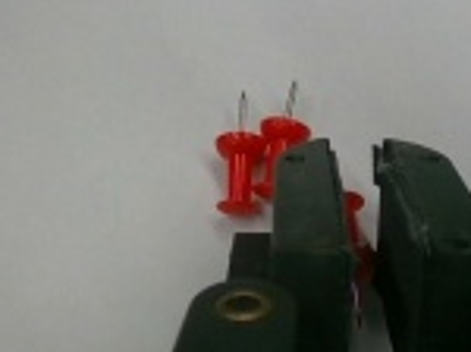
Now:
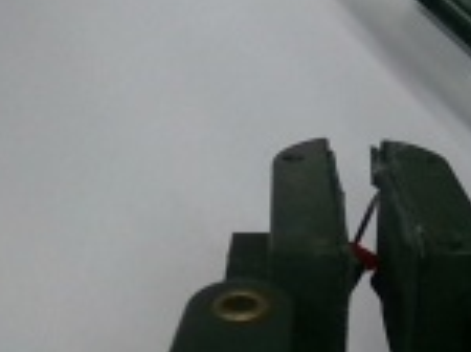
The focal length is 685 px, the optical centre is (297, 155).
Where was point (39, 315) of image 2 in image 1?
[14, 162]
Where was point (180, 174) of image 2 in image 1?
[175, 26]
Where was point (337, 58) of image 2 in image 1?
out of view
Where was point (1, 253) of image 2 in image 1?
out of view
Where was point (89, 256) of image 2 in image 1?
[72, 104]
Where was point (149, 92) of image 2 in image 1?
out of view
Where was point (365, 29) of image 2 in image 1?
out of view
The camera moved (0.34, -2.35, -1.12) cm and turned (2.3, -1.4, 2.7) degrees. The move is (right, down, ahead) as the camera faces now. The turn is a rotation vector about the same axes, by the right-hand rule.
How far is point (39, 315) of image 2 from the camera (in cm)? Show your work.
Same point in image 1: (14, 162)
Lens distortion: small
With the camera's turn undone = (14, 162) rotated by (-2.3, 1.4, -2.7) degrees = (34, 202)
Disparity in y = 202 - 315 = -113 px
Pixels from centre = 202 - 155 = 47 px
Depth = (focal length * move down - pixels from centre * move ahead) / disparity = (685 * (-2.35) - 47 * (-1.12)) / (-113) = (-1609.75 - (-52.64)) / (-113) = -1557.11 / (-113) = 13.8 cm
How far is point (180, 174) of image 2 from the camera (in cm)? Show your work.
Same point in image 1: (175, 26)
Lens distortion: small
With the camera's turn undone = (175, 26) rotated by (-2.3, 1.4, -2.7) degrees = (188, 60)
Disparity in y = 60 - 174 = -114 px
Pixels from centre = 60 - 155 = -95 px
Depth = (focal length * move down - pixels from centre * move ahead) / disparity = (685 * (-2.35) - (-95) * (-1.12)) / (-114) = (-1609.75 - 106.4) / (-114) = -1716.15 / (-114) = 15.1 cm
